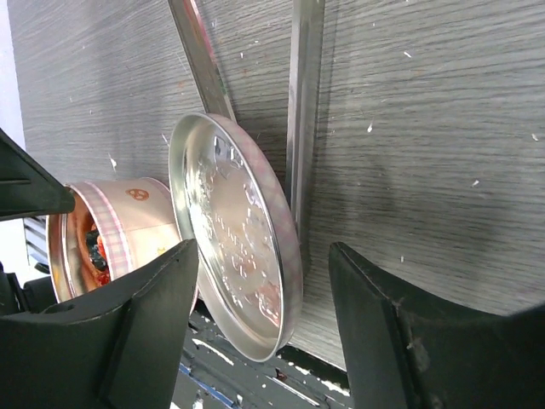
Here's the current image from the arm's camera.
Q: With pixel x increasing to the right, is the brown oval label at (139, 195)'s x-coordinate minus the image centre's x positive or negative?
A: negative
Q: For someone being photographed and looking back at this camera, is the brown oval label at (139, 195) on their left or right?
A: right
